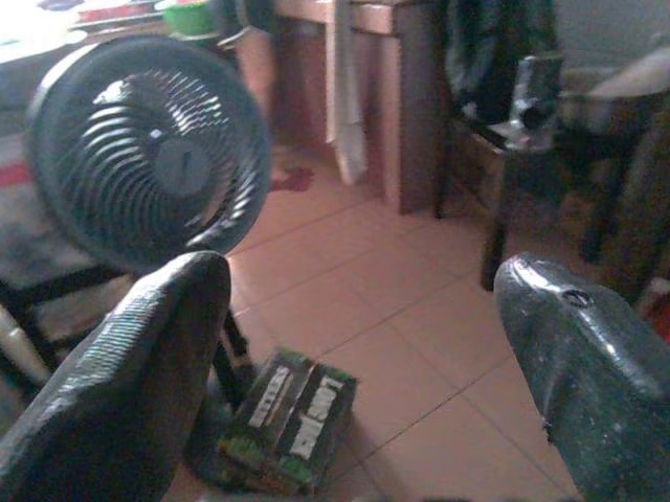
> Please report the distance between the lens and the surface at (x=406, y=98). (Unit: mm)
1254
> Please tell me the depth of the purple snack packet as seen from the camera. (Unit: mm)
Can't see any purple snack packet
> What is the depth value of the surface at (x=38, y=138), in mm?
368
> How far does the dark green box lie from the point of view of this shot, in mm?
758
